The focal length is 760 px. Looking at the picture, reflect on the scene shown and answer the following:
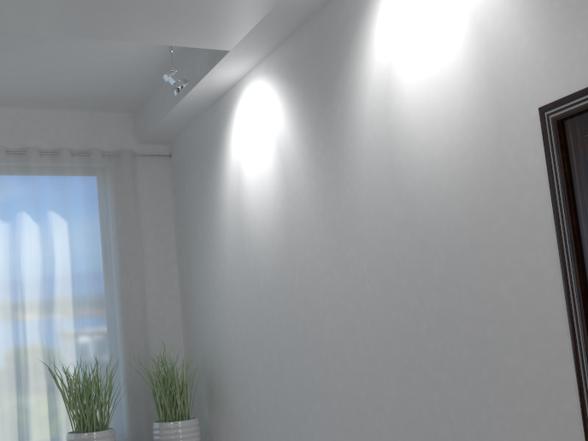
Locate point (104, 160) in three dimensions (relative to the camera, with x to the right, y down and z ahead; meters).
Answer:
(-1.75, -0.56, 6.93)

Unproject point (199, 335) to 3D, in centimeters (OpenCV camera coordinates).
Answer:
(-84, 102, 663)

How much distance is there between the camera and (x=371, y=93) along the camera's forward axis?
4220mm

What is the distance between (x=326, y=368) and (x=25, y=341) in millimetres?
2989

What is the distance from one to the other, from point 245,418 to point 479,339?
2.79m

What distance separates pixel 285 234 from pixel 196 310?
6.18 feet

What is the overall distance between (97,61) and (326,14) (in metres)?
2.11

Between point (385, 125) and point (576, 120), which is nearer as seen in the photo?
point (576, 120)

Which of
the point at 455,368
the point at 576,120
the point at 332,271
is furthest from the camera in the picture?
the point at 332,271

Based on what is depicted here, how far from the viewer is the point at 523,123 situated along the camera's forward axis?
10.6 feet

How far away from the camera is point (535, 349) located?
10.4ft

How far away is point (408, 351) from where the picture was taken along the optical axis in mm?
3937

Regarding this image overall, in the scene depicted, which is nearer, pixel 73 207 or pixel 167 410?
pixel 167 410

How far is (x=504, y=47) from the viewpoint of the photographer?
3329mm

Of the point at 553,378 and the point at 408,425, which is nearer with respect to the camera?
the point at 553,378

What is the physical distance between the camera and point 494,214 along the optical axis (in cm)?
338

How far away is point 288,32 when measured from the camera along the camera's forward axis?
499 centimetres

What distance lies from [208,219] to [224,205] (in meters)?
0.36

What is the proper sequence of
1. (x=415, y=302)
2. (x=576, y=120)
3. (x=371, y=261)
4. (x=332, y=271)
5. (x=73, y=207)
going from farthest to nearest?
(x=73, y=207) → (x=332, y=271) → (x=371, y=261) → (x=415, y=302) → (x=576, y=120)

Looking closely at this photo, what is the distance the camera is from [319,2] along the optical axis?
4595 mm

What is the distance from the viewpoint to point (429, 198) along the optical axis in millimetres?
3783

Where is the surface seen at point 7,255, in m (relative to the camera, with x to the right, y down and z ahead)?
(-2.45, 0.29, 6.33)

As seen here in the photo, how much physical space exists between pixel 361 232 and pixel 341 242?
22 cm
